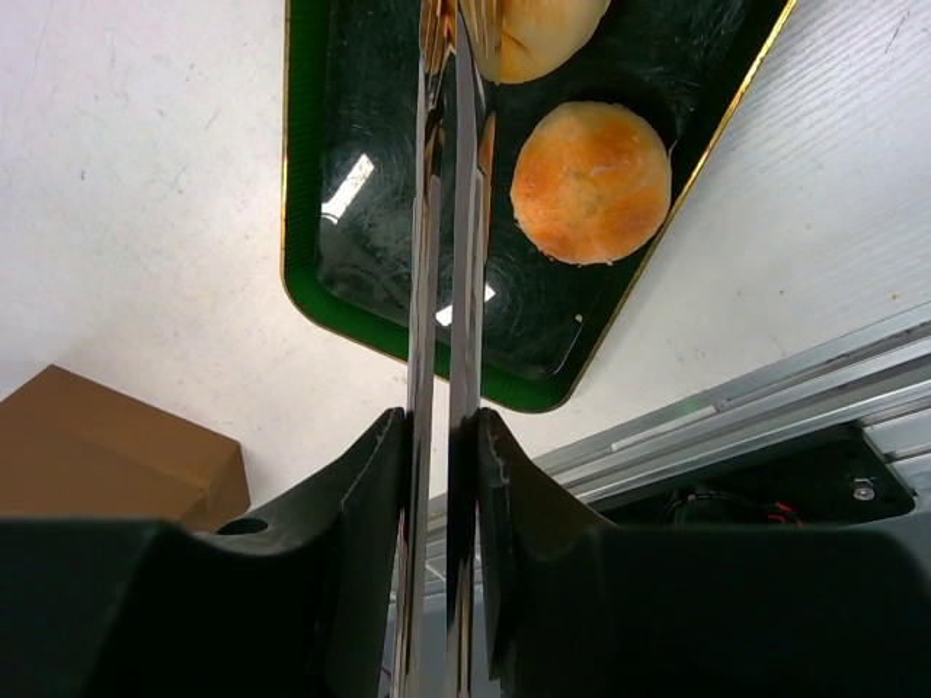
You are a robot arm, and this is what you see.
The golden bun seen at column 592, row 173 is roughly 63 millimeters across.
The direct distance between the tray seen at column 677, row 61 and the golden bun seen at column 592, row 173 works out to 56 millimeters.
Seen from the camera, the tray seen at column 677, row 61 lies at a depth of 220 millimeters.
